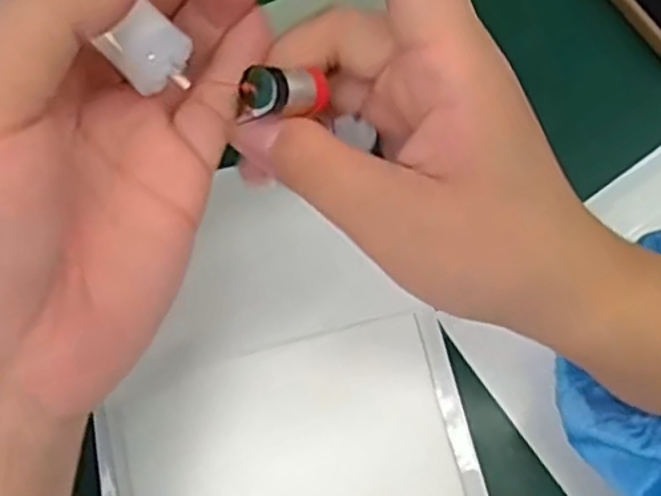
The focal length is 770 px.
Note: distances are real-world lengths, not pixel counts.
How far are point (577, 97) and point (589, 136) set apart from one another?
0.075 ft

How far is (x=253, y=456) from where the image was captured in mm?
334

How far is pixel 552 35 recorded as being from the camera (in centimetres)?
41.7

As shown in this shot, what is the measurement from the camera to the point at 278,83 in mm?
227

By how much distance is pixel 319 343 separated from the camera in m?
0.34

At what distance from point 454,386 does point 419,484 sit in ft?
0.15

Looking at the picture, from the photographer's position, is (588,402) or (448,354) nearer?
(588,402)

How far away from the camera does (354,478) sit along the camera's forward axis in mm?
334

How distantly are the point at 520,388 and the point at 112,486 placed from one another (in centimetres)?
18.0

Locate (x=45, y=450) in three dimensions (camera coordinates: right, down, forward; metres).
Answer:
(-0.075, 0.053, 0.202)

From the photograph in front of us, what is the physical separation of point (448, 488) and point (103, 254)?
0.635 ft

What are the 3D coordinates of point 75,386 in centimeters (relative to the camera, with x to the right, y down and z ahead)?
(-6.7, 3.6, 20.0)

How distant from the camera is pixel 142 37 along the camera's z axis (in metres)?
0.21

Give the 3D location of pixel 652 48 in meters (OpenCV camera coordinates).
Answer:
(0.162, -0.100, 0.390)

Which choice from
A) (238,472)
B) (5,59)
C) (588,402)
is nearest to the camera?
(5,59)

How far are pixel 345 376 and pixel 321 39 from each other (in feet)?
0.51

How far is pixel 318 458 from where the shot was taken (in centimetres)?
33.6

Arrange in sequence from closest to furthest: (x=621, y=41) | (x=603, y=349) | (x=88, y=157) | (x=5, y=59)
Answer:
(x=5, y=59)
(x=88, y=157)
(x=603, y=349)
(x=621, y=41)

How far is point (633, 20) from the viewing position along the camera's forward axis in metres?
0.39

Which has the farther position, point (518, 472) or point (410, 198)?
point (518, 472)

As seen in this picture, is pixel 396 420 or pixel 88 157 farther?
pixel 396 420

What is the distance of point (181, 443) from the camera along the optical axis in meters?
0.33

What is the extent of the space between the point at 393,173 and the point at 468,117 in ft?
0.09
